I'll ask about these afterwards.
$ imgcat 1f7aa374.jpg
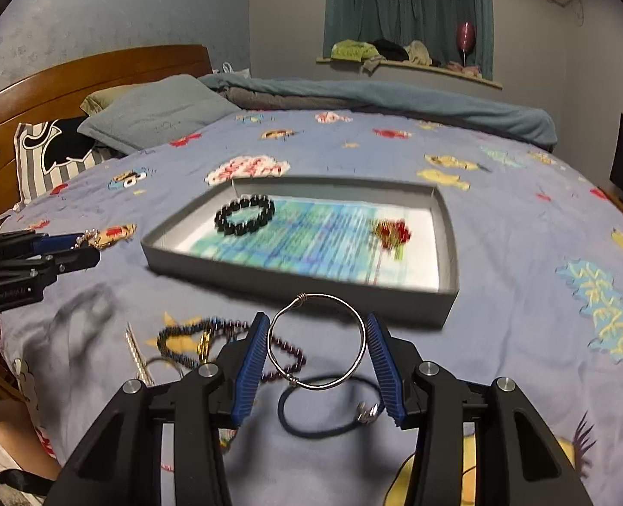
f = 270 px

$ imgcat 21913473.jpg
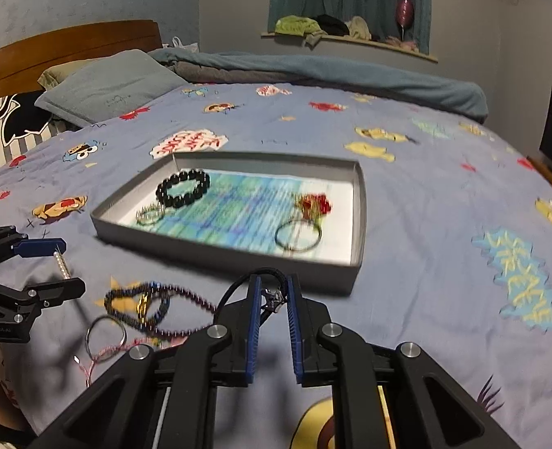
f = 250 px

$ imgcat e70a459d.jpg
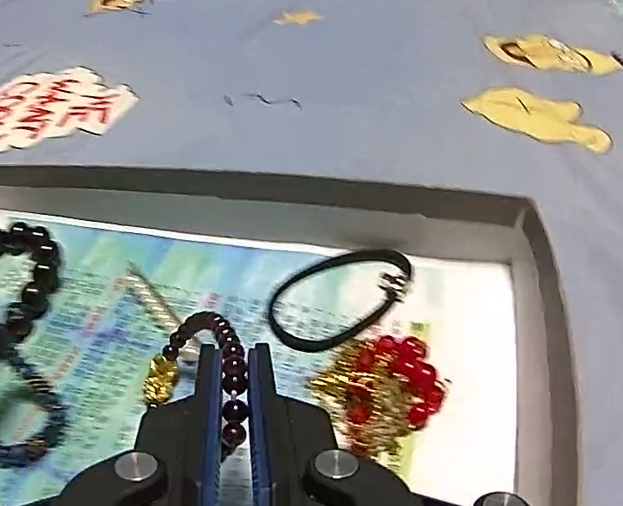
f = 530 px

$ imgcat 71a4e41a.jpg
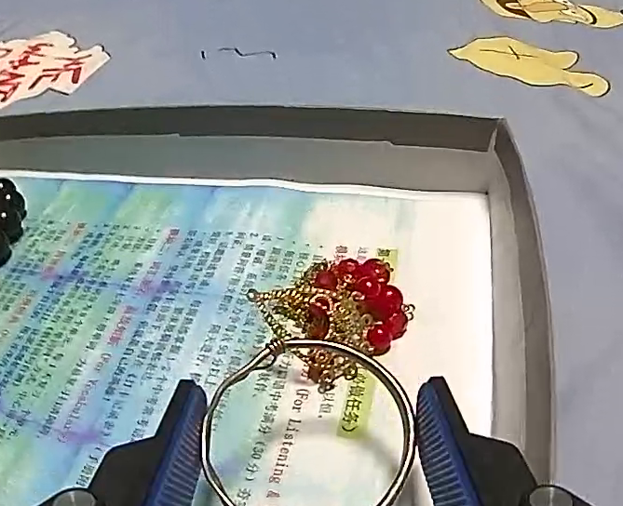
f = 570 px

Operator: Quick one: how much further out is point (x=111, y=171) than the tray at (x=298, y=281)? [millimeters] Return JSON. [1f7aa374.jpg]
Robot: {"estimate_mm": 382}
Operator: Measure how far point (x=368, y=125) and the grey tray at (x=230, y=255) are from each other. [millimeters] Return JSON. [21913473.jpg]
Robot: {"estimate_mm": 554}
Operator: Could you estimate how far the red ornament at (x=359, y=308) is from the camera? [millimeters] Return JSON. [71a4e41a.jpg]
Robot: {"estimate_mm": 175}
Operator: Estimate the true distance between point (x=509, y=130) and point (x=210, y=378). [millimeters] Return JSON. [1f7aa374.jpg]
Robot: {"estimate_mm": 1286}
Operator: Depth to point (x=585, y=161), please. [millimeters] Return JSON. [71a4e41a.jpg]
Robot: {"estimate_mm": 241}
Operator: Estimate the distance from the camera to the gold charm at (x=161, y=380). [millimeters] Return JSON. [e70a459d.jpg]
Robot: {"estimate_mm": 172}
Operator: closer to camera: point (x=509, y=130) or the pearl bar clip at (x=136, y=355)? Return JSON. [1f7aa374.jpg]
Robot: {"estimate": "pearl bar clip at (x=136, y=355)"}
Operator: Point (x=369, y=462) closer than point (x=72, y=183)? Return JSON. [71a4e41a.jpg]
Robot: {"estimate": true}
